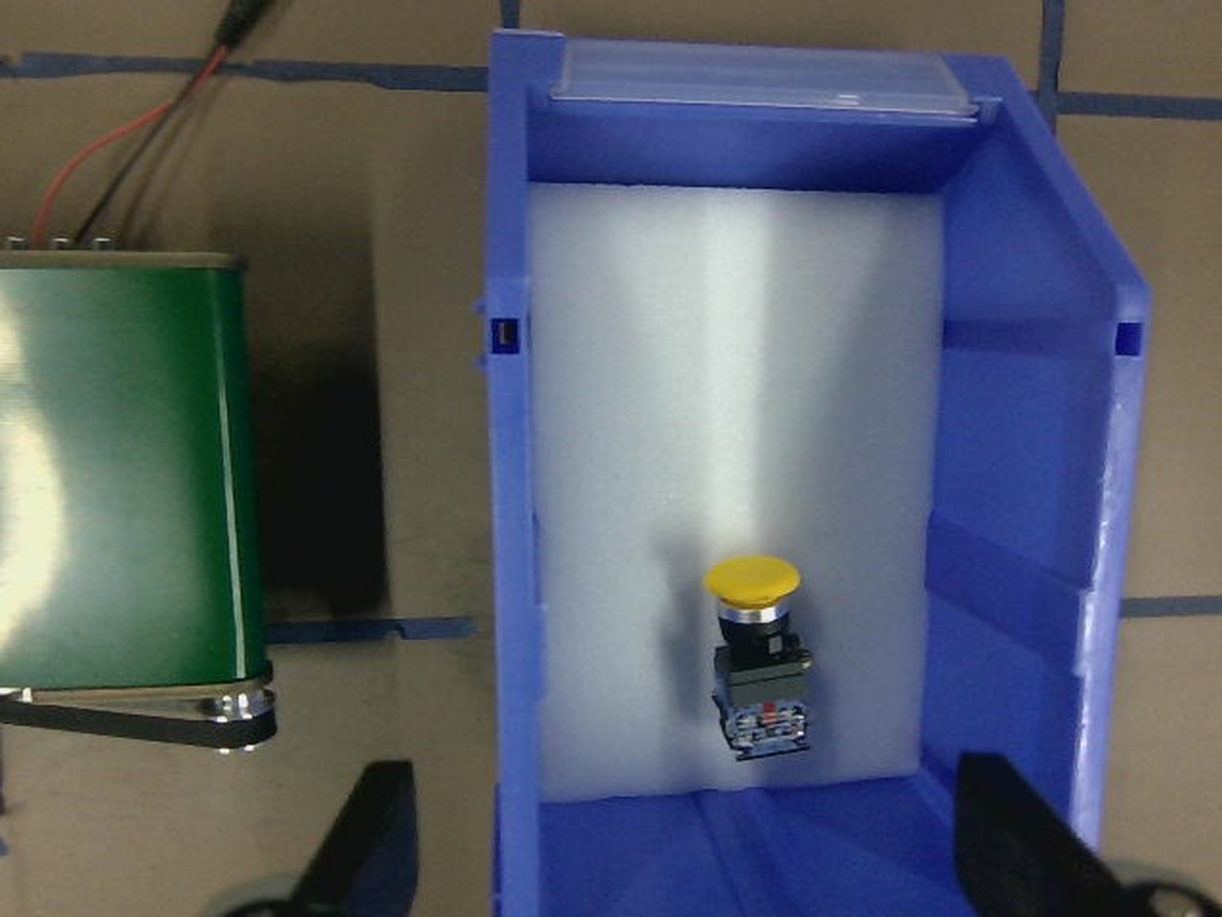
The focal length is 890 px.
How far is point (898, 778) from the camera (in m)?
0.401
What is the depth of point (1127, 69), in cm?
40.0
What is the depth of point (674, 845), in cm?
36.2
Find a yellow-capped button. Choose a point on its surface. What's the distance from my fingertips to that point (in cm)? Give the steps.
Where the fingertips would meet: at (680, 778), depth ≈ 16.0 cm
Yellow-capped button: at (757, 581), depth ≈ 35.9 cm
Forward = object depth - fingertip depth = 35.9 - 16.0 = 19.9 cm
Right of the fingertips ≈ 4.6 cm
Down from the fingertips ≈ -0.8 cm
Distance = sqrt(forward^2 + right^2 + down^2) = sqrt(19.9^2 + 4.6^2 + (-0.8)^2) = 20.4 cm
